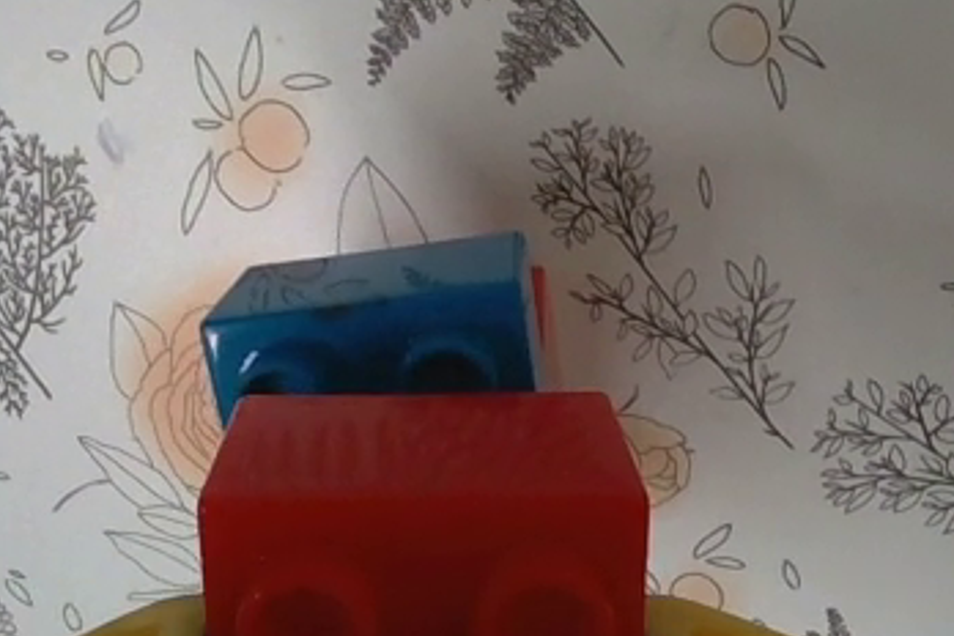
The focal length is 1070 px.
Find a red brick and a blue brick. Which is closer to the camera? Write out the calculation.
Red brick: pixel (423, 593), depth ≈ 7.7 cm
Blue brick: pixel (371, 327), depth ≈ 10.3 cm
Comparison: 7.7 < 10.3
Answer: red brick
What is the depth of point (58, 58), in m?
0.157
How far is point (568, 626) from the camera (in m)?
0.076
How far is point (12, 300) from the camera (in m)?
0.169
